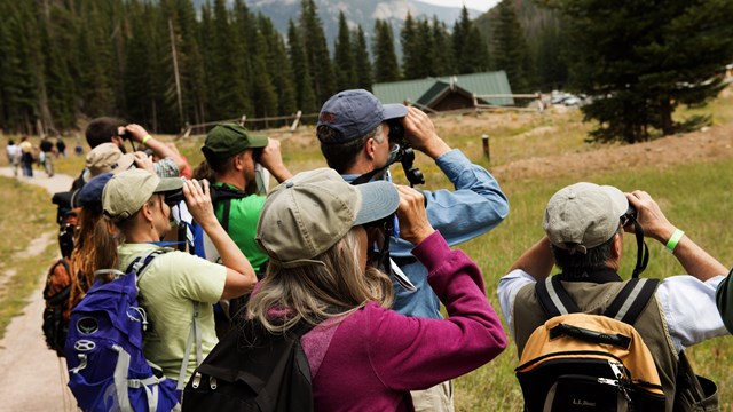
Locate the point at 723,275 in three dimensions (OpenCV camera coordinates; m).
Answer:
(1.46, 0.28, 2.72)

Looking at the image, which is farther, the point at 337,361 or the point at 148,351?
the point at 148,351

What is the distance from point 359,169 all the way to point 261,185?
1.87 metres

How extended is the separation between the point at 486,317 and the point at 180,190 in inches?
82.4

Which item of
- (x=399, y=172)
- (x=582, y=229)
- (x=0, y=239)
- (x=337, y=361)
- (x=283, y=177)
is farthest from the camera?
(x=399, y=172)

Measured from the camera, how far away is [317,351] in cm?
190

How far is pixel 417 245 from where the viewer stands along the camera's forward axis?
2152 mm

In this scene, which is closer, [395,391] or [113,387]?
[395,391]

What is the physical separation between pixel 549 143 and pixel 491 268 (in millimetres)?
21656

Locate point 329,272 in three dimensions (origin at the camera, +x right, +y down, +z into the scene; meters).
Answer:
(-0.11, 0.20, 2.01)

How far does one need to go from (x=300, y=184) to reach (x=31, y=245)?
15766 mm

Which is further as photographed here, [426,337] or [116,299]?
[116,299]

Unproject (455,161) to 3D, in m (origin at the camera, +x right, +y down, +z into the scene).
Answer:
(0.40, -0.20, 2.96)

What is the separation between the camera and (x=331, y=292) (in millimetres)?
2008

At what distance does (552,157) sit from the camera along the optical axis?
1897 cm

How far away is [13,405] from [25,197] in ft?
67.6

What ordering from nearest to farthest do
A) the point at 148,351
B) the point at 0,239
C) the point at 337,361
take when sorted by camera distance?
the point at 337,361, the point at 148,351, the point at 0,239

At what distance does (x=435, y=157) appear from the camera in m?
2.96

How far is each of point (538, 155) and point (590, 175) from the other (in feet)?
28.7

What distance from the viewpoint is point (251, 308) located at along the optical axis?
2023mm

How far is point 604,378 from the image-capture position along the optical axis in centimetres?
221

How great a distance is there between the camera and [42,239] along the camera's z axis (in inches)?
650

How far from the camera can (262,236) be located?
202 cm
